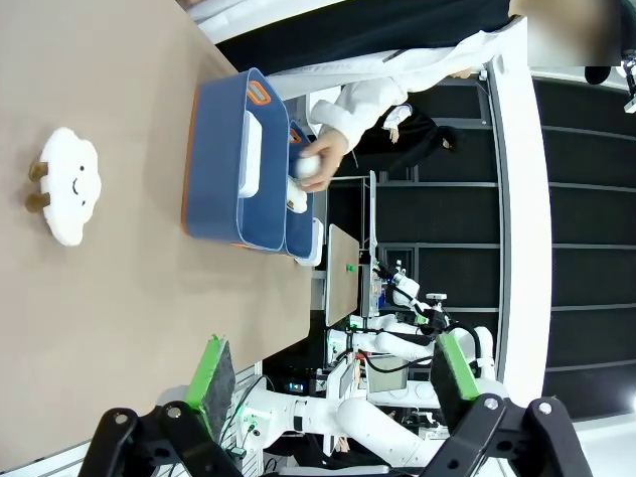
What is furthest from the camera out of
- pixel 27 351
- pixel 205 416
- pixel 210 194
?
pixel 210 194

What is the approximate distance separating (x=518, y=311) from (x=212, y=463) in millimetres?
4172

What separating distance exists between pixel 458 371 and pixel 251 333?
66.4 cm

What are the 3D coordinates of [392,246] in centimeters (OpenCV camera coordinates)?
(82.9, 8.2, 398.2)

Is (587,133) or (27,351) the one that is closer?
(27,351)

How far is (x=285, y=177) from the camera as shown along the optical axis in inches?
26.45

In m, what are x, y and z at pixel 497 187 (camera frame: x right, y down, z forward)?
(1.993, -0.571, 3.700)

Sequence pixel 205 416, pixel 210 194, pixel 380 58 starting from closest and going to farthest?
1. pixel 205 416
2. pixel 210 194
3. pixel 380 58

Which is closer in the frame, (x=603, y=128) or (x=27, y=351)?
(x=27, y=351)

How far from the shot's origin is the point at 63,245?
27.7 centimetres

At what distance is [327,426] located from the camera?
882 millimetres

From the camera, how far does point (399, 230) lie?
3980mm

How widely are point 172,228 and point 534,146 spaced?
4.231 m

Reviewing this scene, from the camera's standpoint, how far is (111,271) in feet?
1.187

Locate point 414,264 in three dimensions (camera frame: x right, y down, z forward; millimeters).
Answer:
(1055, 280, 3909)

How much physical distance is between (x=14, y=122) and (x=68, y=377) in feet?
0.815

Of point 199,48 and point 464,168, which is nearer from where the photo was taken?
point 199,48

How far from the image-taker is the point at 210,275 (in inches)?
23.06

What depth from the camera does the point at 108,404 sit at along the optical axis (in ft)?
1.094

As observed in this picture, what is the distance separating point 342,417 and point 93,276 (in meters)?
0.721

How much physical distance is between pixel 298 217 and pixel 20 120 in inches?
26.28

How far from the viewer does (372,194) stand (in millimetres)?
3993

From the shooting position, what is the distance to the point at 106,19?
0.319 m
